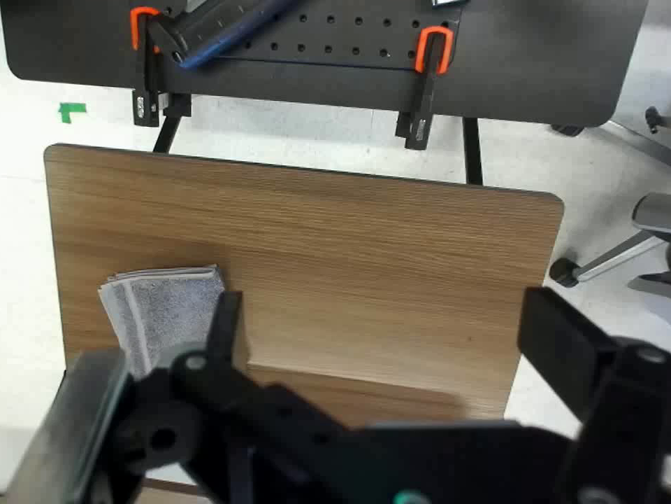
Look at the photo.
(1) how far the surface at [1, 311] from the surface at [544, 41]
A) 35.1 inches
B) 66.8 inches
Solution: B
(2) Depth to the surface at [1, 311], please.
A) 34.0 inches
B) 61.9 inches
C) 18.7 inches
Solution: B
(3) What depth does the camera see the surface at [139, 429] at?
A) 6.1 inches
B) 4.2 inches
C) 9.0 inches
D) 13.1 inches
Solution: B
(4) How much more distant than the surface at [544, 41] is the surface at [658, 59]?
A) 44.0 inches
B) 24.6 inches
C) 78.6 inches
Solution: B
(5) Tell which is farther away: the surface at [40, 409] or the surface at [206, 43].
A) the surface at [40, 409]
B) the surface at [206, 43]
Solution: A
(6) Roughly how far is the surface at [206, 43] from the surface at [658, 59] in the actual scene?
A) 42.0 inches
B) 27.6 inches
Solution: A
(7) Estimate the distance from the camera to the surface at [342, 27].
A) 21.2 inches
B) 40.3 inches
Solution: A
